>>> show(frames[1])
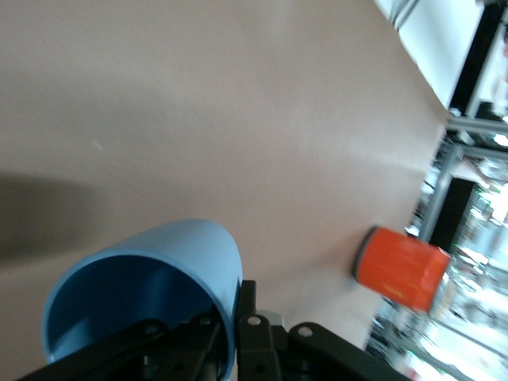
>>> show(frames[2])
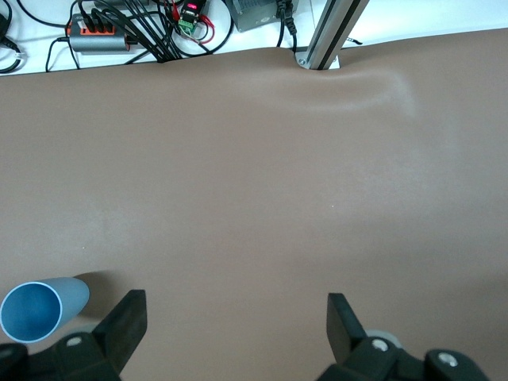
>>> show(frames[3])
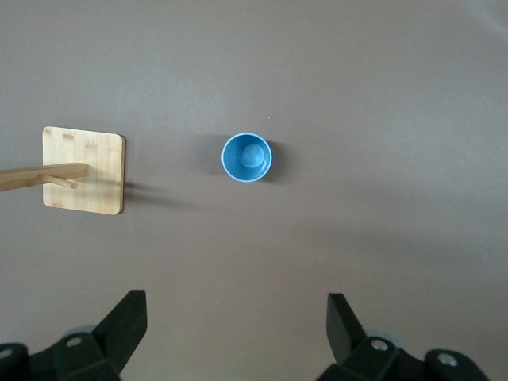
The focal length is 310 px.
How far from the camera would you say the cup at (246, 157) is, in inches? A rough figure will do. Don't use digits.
Twenty-three inches.
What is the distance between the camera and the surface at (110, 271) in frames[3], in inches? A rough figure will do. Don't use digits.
Twenty-six inches.
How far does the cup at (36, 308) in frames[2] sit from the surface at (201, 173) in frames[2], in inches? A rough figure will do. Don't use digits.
Thirteen inches.
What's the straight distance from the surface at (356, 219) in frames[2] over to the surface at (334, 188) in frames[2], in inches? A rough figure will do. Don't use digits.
Three inches.
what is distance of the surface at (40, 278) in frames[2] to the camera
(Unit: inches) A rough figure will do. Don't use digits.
Twenty inches.
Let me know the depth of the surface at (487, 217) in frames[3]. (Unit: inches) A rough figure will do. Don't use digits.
Twenty-three inches.
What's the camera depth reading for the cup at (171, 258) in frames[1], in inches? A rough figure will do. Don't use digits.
Four inches.
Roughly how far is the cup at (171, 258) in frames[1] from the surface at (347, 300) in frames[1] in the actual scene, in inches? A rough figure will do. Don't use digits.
Thirty-six inches.
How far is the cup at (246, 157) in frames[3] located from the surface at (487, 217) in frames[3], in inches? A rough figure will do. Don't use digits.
Nineteen inches.
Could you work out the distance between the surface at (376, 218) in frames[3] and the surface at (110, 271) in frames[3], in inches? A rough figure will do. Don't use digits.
Twenty-two inches.
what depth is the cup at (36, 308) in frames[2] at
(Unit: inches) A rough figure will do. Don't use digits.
Eighteen inches.
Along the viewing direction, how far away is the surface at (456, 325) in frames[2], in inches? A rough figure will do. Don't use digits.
Twenty-one inches.
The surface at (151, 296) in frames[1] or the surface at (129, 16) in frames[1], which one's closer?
The surface at (151, 296) in frames[1].
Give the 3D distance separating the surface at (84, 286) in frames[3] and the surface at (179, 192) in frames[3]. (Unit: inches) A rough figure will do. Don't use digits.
Twelve inches.
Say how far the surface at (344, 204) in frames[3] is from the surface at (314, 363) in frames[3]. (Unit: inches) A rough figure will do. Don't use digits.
Fourteen inches.
